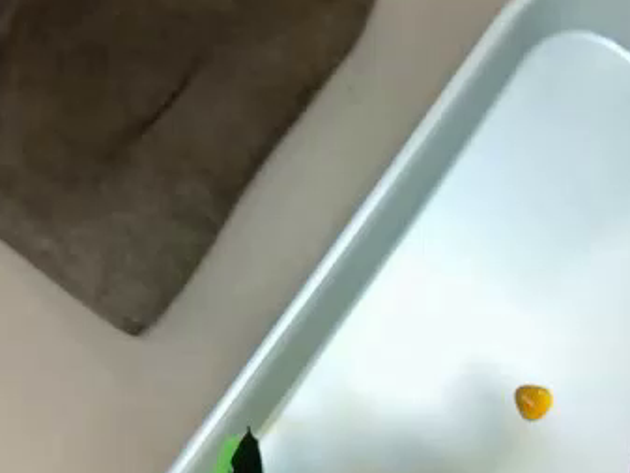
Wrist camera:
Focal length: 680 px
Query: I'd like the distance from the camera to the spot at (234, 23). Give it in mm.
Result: It's about 260 millimeters away.
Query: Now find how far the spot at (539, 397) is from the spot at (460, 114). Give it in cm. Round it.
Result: It comes to 11 centimeters.
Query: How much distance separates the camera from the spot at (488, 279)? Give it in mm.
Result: 247 millimeters.
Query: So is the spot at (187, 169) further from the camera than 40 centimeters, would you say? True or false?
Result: false
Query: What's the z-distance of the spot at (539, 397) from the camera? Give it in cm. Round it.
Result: The camera is 24 centimeters from the spot at (539, 397).
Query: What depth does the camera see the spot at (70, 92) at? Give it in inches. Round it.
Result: The depth is 10 inches.
